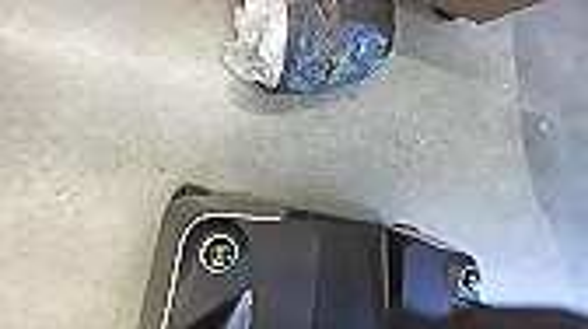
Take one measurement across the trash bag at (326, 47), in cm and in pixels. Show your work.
True size ≈ 37.5 cm
Endpoints: (225, 47), (390, 47)
Apparent size = 390 − 225 = 165 px
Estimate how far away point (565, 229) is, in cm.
137.9
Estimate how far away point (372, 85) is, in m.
0.948
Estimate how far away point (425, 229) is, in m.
1.037
